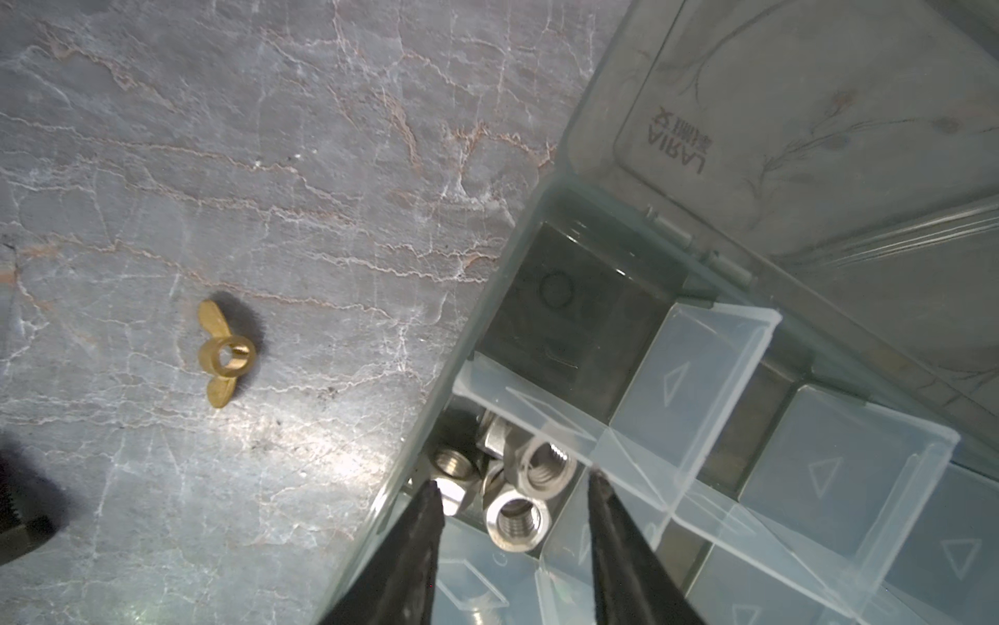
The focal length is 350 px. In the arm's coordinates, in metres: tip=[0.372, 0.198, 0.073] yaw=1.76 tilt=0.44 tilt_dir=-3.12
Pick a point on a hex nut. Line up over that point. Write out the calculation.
Hex nut: at (452, 470)
Where the gripper would land: (512, 450)
Error right in the image ≈ -0.023 m
Error up in the image ≈ -0.012 m
Image right, in the arm's axes = (cos(yaw), sin(yaw)) = (cos(1.76), sin(1.76)) = (-0.188, 0.982)
Image up, in the arm's axes = (-sin(yaw), cos(yaw)) = (-0.982, -0.188)
Move = error right * image right + error up * image up = -0.023 * (-0.188, 0.982) + (-0.012) * (-0.982, -0.188) = (0.016, -0.020) m
New position = tip + move = (0.372, 0.198) + (0.016, -0.020) = (0.388, 0.178) m
Length of the move = sqrt(0.016^2 + (-0.020)^2) = 0.026 m
Lined up already (within 0.02 m)? 0.026 >= 0.02, so no
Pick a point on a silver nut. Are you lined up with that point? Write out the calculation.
Silver nut: at (539, 467)
Where the gripper would land: (512, 450)
Error right in the image ≈ 0.011 m
Error up in the image ≈ -0.008 m
Image right, in the arm's axes = (cos(yaw), sin(yaw)) = (cos(1.76), sin(1.76)) = (-0.188, 0.982)
Image up, in the arm's axes = (-sin(yaw), cos(yaw)) = (-0.982, -0.188)
Move = error right * image right + error up * image up = 0.011 * (-0.188, 0.982) + (-0.008) * (-0.982, -0.188) = (0.006, 0.012) m
New position = tip + move = (0.372, 0.198) + (0.006, 0.012) = (0.378, 0.210) m
Length of the move = sqrt(0.006^2 + 0.012^2) = 0.013 m
Lined up (within 0.02 m)? 0.013 < 0.02, so yes
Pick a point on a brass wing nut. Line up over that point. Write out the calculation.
Brass wing nut: at (227, 354)
Where the gripper would land: (512, 450)
Error right in the image ≈ -0.112 m
Error up in the image ≈ 0.030 m
Image right, in the arm's axes = (cos(yaw), sin(yaw)) = (cos(1.76), sin(1.76)) = (-0.188, 0.982)
Image up, in the arm's axes = (-sin(yaw), cos(yaw)) = (-0.982, -0.188)
Move = error right * image right + error up * image up = -0.112 * (-0.188, 0.982) + 0.030 * (-0.982, -0.188) = (-0.008, -0.116) m
New position = tip + move = (0.372, 0.198) + (-0.008, -0.116) = (0.364, 0.082) m
Length of the move = sqrt((-0.008)^2 + (-0.116)^2) = 0.116 m
Lined up already (within 0.02 m)? 0.116 >= 0.02, so no
